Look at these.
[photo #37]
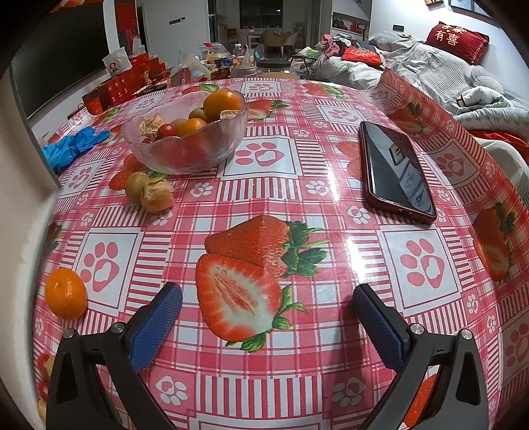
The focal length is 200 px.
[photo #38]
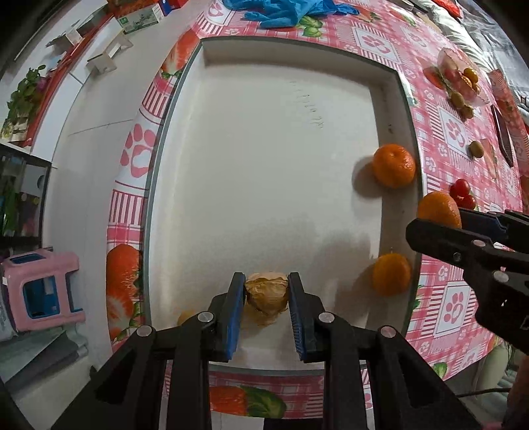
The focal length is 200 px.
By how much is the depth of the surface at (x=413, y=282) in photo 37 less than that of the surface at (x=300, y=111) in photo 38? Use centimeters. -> 4.8
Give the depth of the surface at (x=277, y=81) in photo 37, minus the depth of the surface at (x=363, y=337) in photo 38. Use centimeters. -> 28.7
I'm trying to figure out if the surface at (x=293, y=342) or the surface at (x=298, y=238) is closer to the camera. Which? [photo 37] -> surface at (x=293, y=342)
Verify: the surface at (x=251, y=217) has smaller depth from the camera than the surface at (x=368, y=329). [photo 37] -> no
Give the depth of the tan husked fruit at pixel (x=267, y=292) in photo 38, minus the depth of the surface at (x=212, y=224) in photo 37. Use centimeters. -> -3.8
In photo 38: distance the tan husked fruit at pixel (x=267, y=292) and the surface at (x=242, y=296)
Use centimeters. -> 1.4
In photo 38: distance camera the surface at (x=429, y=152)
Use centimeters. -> 17.0
